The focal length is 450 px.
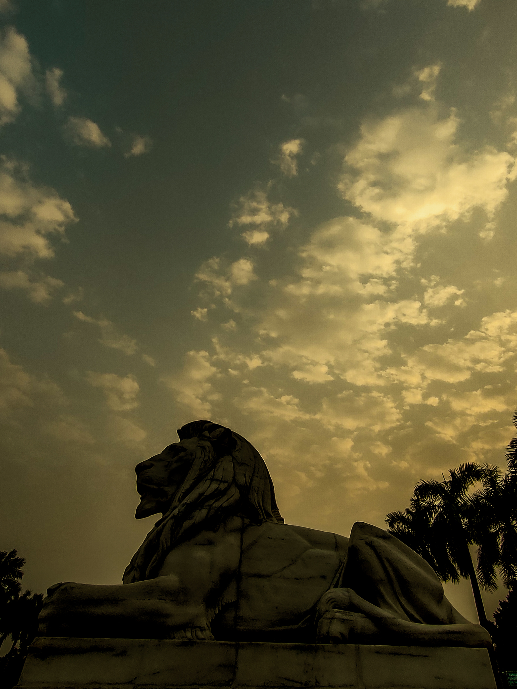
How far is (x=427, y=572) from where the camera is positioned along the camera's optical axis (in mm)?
3816

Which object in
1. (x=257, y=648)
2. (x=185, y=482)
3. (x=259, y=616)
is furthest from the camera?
(x=185, y=482)

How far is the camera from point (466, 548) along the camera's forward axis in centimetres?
1966

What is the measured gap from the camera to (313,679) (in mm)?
2852

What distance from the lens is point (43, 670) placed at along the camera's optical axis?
8.86 feet

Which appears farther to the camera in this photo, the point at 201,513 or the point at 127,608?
the point at 201,513

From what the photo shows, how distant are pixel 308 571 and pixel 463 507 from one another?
19.6 meters

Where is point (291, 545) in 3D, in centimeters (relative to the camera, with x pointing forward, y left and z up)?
(386, -28, -172)

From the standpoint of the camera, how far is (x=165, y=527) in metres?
3.71

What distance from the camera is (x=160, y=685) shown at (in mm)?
2711

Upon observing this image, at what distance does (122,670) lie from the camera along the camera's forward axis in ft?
8.99

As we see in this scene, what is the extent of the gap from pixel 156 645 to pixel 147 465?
1705 mm

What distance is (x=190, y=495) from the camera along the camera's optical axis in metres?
3.91

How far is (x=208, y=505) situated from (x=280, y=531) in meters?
0.68

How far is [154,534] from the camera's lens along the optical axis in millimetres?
3717

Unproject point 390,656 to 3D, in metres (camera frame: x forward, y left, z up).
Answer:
(3.03, -0.88, -2.09)

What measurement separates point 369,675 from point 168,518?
1.84m

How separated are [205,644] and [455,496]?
2116 centimetres

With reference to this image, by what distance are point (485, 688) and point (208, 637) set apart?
1.88 metres

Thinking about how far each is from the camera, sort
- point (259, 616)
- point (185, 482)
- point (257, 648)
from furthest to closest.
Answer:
1. point (185, 482)
2. point (259, 616)
3. point (257, 648)

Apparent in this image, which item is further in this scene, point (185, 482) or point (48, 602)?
point (185, 482)

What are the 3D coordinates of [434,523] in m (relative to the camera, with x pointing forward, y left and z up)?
(20.84, -8.13, -8.25)

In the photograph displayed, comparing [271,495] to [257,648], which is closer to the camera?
[257,648]
